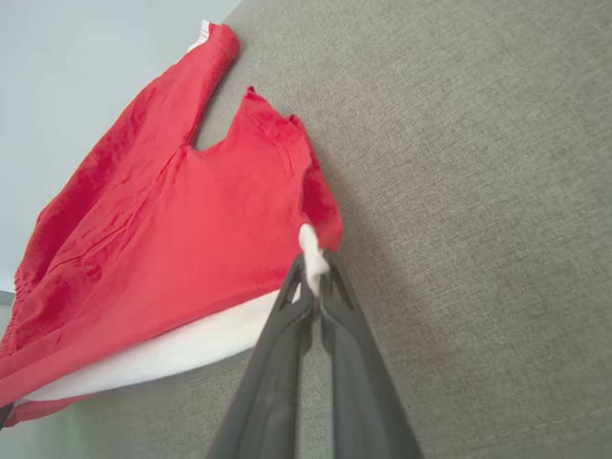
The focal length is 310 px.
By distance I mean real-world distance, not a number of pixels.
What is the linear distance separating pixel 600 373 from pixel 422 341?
0.056 m

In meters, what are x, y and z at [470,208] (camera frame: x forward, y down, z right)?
(0.124, -0.009, 0.067)

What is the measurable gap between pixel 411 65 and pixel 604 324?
143mm

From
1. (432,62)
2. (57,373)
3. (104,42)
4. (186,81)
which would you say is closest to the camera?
(432,62)

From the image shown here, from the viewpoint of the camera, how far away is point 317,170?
6.68 inches

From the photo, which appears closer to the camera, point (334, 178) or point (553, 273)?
point (553, 273)

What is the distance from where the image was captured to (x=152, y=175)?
271 millimetres

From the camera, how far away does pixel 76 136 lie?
0.687 m

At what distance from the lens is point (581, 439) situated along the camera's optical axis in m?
0.083

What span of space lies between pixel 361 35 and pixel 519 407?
0.679 ft

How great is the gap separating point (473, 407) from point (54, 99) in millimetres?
813

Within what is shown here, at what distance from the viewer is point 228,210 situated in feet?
0.647

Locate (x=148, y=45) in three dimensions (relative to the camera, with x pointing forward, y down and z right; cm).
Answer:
(58.3, -32.2, -27.6)

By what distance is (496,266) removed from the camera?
0.112 meters

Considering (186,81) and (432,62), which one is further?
(186,81)

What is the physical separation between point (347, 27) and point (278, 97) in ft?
0.200

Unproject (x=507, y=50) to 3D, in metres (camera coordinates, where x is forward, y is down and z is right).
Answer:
(0.138, -0.081, 0.090)

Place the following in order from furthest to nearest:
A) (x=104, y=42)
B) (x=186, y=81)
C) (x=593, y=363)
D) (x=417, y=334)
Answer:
(x=104, y=42), (x=186, y=81), (x=417, y=334), (x=593, y=363)

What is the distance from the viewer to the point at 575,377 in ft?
0.291

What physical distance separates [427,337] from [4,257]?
1213 millimetres

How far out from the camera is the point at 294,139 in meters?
0.191

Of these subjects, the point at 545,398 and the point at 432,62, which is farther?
the point at 432,62

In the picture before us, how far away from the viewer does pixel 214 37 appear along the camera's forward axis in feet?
0.917
